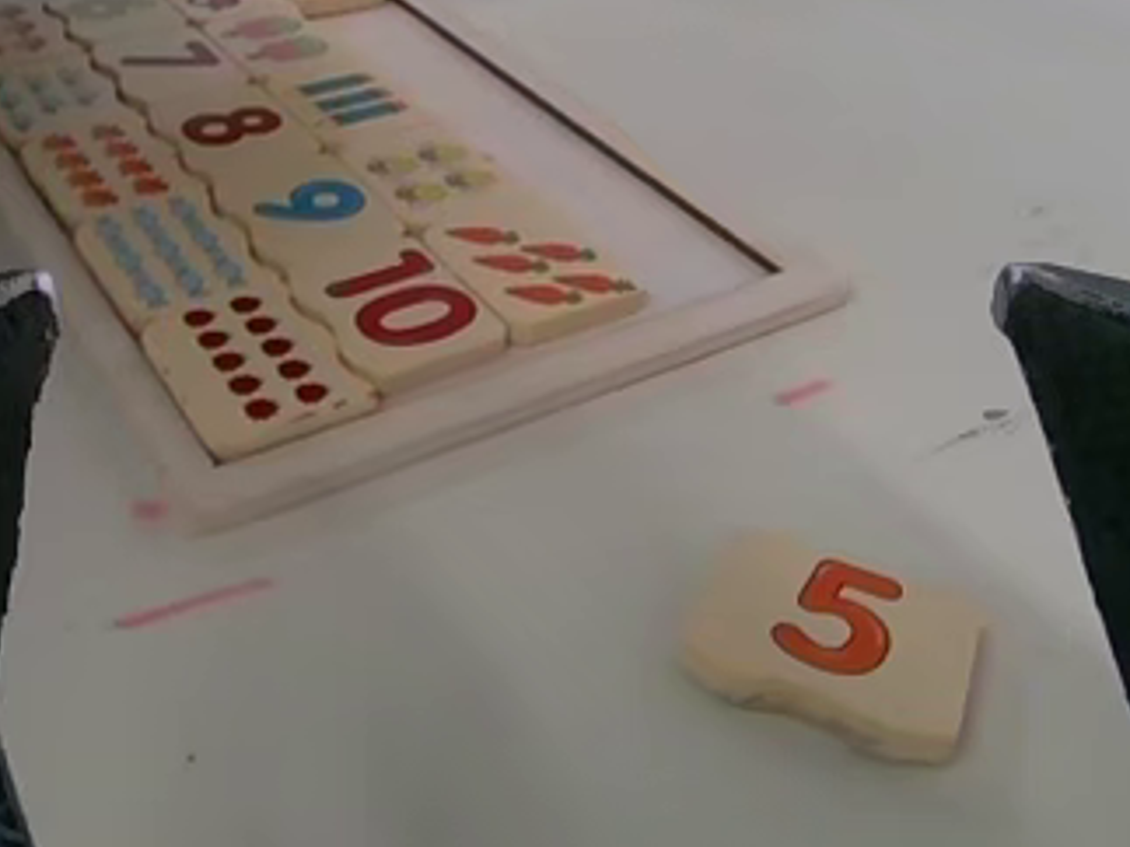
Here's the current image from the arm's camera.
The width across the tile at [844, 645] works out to 0.036 m.
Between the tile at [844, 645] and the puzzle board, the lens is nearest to the tile.
